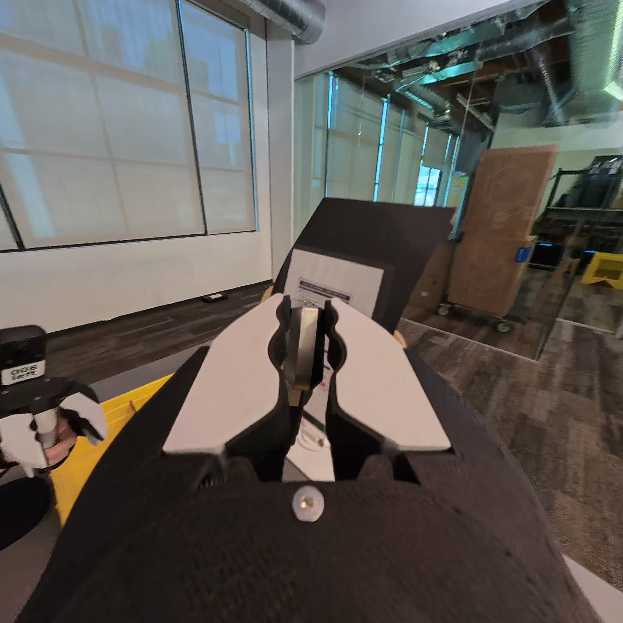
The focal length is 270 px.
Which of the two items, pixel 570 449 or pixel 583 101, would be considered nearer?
pixel 570 449

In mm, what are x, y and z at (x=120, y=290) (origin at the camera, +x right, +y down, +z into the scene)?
(-1882, -204, 2682)

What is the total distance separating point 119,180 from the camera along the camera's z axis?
2492mm

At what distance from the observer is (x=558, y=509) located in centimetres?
118.7

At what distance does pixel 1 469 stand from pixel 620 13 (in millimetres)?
4832

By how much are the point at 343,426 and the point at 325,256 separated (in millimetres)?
440

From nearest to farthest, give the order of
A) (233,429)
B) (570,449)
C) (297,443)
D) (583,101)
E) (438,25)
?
(233,429) < (297,443) < (570,449) < (438,25) < (583,101)

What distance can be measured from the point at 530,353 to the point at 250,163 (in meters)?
3.618

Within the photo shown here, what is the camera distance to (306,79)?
123.28 inches

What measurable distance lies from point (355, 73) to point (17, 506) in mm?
5119

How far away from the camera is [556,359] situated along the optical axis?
2347mm

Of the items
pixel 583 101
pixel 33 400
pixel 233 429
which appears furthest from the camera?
pixel 583 101

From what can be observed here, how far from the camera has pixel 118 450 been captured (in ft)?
0.206

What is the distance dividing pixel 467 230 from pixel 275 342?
308.3cm

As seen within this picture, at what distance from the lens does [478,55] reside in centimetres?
314.3

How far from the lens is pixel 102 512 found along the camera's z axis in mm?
52

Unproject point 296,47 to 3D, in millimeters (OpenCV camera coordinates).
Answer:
(-156, -2798, 2909)

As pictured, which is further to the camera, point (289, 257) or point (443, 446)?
point (289, 257)

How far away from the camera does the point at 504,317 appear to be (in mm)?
2684

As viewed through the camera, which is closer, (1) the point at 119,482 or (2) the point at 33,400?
(1) the point at 119,482

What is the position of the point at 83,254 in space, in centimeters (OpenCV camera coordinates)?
(-200.8, -50.7, 240.4)

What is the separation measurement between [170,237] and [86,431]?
302.1cm

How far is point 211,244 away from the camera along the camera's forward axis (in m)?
3.223
